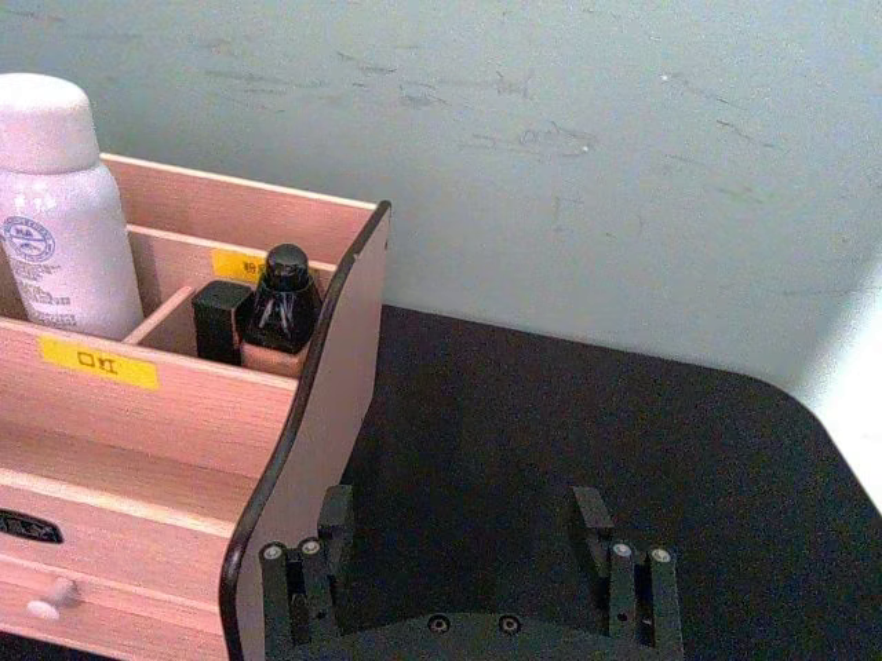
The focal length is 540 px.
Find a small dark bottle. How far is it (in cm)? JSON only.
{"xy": [285, 296], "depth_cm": 21.7}
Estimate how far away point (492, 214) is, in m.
0.409
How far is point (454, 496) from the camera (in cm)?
30.9
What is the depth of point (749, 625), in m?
0.273
